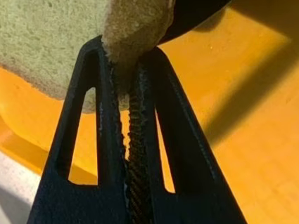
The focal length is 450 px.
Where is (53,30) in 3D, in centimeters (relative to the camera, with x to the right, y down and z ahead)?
(-3.1, -2.6, 14.2)

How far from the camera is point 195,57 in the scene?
15.9 cm

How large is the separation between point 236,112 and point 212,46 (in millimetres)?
24

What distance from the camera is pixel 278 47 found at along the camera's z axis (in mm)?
136

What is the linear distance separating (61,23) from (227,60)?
55 mm

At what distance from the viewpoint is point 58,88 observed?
0.154 metres

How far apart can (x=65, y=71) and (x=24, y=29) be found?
2.5 cm

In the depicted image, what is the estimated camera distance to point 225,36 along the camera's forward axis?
147mm

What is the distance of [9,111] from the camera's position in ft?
1.002

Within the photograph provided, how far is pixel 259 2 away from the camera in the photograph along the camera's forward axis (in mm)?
133

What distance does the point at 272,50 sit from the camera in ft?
0.454

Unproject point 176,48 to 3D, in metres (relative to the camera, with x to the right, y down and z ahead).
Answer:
(0.009, -0.023, 0.164)

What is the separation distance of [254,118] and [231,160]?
0.024 metres

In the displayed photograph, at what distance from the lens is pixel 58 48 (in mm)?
144

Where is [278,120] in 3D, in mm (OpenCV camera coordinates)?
(39, 2, 150)

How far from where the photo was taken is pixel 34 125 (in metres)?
0.281
